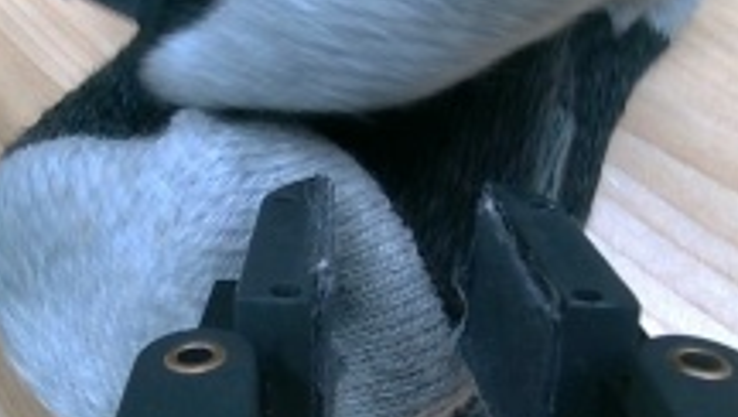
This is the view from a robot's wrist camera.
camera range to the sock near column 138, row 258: 105 mm.
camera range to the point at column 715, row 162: 188 mm.
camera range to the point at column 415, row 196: 138 mm.
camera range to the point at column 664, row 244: 176 mm.
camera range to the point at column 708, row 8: 218 mm.
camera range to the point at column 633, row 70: 198 mm.
